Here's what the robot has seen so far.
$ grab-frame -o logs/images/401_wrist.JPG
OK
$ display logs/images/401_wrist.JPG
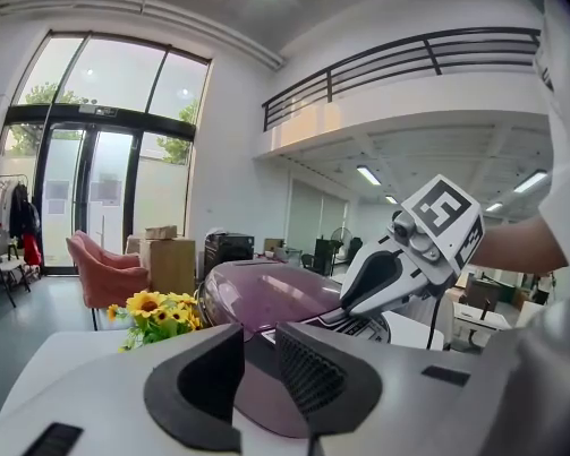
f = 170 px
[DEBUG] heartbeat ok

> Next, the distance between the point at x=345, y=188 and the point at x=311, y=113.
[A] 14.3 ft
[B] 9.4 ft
[A]
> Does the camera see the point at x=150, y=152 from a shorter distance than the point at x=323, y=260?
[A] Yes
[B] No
[A]
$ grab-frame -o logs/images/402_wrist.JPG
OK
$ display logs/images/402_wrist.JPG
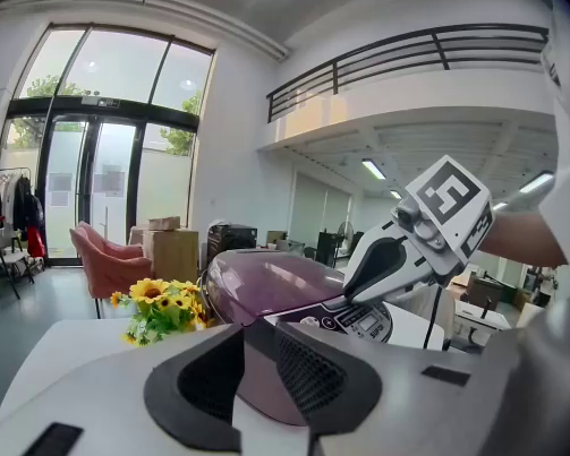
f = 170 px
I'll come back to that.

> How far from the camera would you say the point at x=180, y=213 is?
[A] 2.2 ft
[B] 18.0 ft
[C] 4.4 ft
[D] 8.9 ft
[D]
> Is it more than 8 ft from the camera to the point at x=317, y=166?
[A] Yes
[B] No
[A]
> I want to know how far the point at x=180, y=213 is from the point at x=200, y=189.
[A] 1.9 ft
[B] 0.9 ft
[A]
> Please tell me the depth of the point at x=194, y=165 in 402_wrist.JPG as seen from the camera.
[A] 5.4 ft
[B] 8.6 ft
[B]
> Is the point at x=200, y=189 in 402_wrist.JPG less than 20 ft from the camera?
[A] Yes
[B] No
[A]
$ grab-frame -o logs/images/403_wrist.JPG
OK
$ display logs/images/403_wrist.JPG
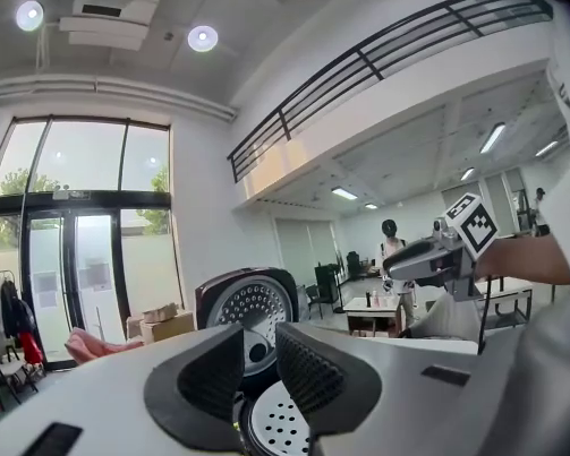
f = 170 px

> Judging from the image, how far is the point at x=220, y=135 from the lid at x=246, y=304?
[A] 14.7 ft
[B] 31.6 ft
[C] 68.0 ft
[A]
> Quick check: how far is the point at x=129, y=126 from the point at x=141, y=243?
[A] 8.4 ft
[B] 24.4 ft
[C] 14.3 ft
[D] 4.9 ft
[A]
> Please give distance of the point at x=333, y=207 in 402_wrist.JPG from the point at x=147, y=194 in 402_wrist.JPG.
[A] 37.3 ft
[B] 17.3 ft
[B]
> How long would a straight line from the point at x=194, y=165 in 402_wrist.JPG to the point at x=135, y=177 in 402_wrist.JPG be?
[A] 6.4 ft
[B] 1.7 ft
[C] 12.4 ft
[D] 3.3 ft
[D]
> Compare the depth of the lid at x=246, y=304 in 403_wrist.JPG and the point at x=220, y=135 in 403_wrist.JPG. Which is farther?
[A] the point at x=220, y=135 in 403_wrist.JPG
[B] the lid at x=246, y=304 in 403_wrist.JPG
[A]
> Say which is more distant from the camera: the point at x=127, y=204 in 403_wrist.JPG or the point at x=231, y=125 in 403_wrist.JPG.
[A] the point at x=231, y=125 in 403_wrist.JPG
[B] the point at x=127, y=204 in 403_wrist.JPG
[A]
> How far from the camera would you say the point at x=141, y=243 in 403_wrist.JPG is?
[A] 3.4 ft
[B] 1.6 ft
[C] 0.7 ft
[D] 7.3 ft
[D]
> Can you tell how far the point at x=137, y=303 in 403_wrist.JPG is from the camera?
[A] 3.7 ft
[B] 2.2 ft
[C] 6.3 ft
[C]
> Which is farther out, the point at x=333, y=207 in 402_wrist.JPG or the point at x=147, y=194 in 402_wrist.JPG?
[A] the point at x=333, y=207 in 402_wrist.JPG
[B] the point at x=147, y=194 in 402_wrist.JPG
[A]
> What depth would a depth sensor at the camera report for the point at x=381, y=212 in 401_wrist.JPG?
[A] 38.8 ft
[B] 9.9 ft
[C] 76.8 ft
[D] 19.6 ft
[D]
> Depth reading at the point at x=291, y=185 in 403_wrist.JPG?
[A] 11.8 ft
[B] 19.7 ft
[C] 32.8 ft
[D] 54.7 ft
[A]
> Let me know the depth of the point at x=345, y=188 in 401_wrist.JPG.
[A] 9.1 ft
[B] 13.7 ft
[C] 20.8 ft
[C]
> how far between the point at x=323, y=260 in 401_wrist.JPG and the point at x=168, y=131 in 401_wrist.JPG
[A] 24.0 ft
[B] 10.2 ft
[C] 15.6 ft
[C]
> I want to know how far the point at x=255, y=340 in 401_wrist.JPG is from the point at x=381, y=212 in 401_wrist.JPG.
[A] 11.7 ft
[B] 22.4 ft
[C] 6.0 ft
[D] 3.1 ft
[B]
